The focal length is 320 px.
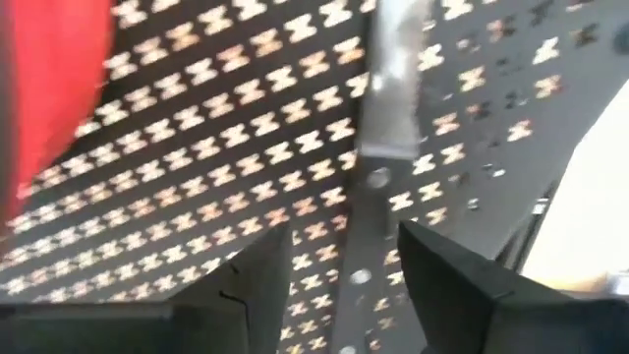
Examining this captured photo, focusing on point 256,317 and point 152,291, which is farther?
point 152,291

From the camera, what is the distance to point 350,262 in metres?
0.122

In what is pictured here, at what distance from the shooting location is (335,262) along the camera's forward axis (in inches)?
4.81

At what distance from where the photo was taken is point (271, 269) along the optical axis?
75 millimetres

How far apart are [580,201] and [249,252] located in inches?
10.89

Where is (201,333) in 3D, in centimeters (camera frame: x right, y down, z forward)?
(-1.5, 2.0, 4.1)

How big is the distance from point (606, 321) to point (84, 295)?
159 mm

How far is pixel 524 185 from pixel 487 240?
0.024 meters

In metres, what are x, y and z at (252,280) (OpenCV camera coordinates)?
(-0.014, 0.021, 0.065)

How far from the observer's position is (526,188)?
114 mm

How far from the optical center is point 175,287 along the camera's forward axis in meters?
0.124

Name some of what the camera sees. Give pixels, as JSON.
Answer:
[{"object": "slim grey-bladed knife", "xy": [391, 98]}]

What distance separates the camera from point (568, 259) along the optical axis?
0.876ft

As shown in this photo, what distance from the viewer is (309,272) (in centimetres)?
12.4

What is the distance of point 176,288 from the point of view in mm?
125

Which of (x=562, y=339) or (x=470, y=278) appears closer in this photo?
(x=562, y=339)

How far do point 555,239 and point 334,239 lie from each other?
0.235 meters
